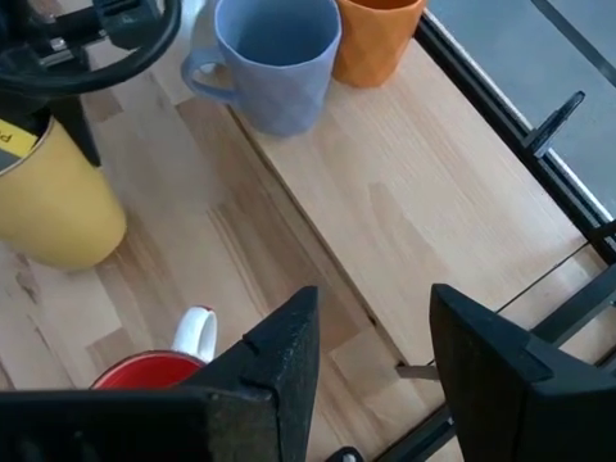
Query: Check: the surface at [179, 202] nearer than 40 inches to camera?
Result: yes
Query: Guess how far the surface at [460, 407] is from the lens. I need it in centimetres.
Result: 8.3
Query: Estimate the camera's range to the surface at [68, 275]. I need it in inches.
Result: 14.5
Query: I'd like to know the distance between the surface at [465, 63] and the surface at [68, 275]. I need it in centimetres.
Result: 44.3
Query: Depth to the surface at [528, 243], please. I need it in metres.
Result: 0.344
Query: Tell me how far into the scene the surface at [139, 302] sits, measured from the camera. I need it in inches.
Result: 14.3
